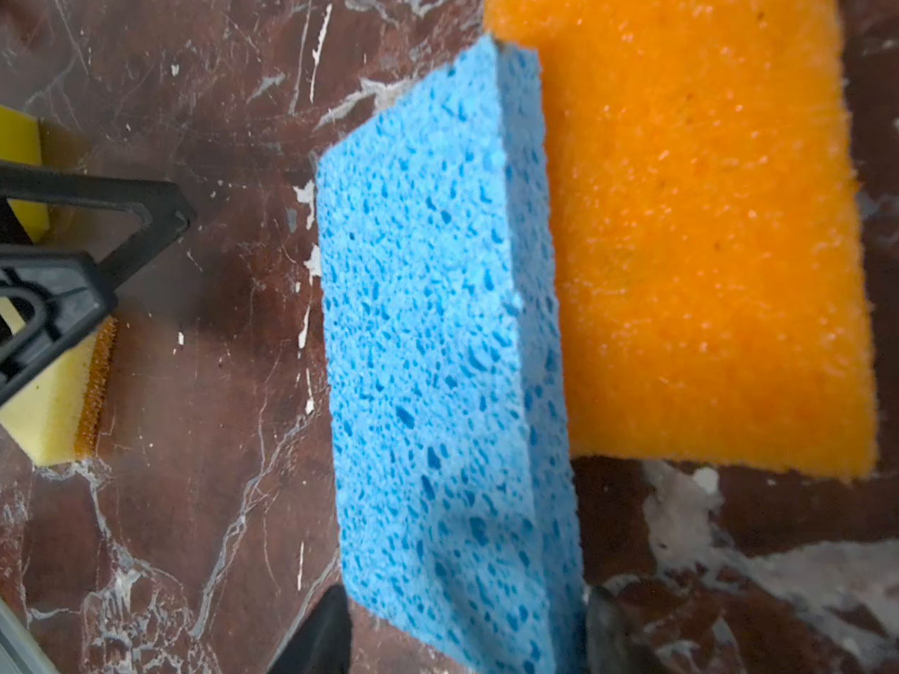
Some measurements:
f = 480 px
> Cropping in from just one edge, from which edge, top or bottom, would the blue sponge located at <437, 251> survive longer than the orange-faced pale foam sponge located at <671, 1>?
Top
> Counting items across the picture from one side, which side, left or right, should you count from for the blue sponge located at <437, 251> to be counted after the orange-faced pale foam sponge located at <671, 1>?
Right
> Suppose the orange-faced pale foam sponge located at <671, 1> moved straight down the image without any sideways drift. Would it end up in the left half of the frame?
No
